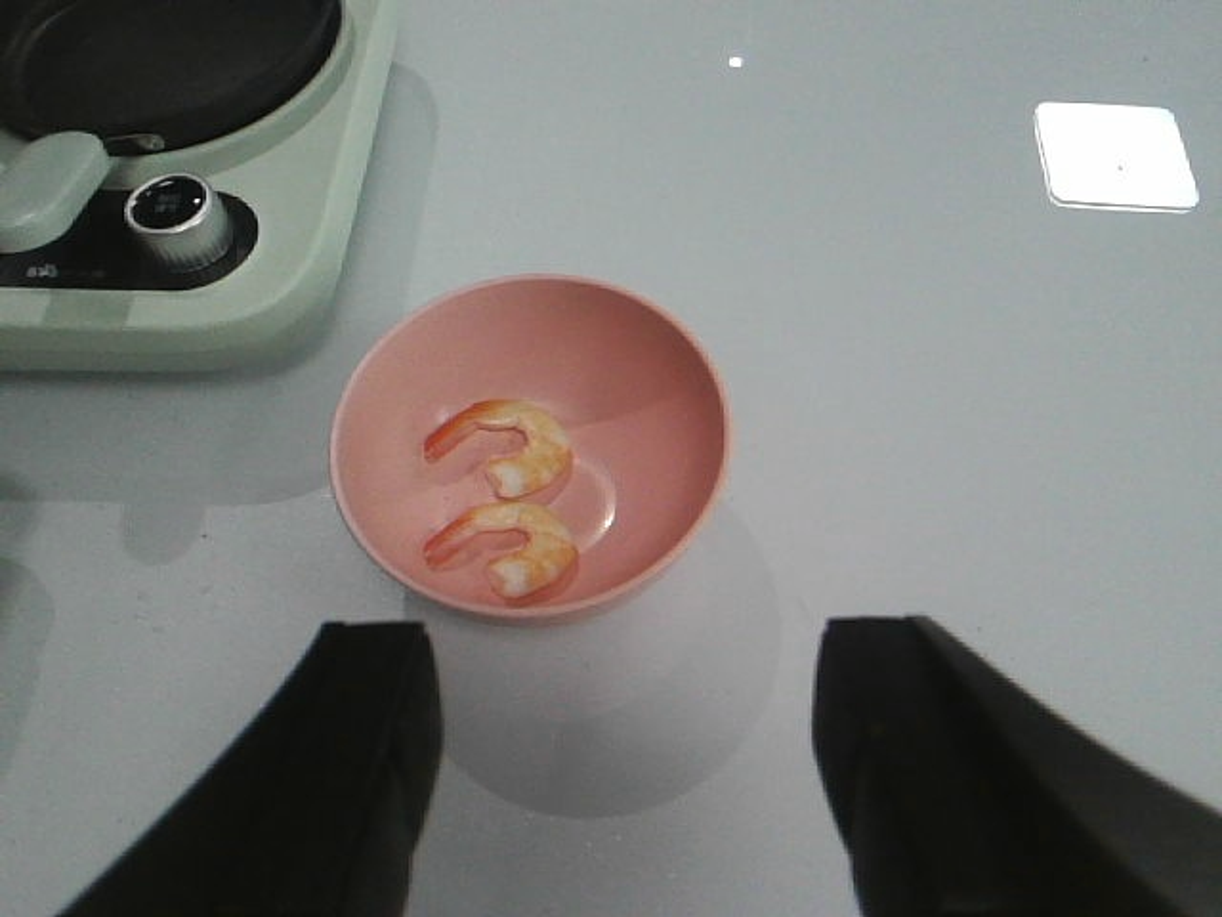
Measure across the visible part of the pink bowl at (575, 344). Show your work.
Real size ≈ 13.0 cm
Opposite edges: (449, 604), (608, 286)
Apparent size = √((608 - 449)² + (604 - 286)²) = 356 px
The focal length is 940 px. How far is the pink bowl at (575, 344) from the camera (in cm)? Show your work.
Depth = focal length × real size / apparent size = 940 × 13.0 / 356 = 34.3 cm
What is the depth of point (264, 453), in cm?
38.6
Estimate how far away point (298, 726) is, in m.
0.09
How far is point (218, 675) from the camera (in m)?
0.34
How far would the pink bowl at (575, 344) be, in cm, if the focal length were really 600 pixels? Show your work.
Depth = focal length × real size / apparent size = 600 × 13.0 / 356 = 21.9 cm
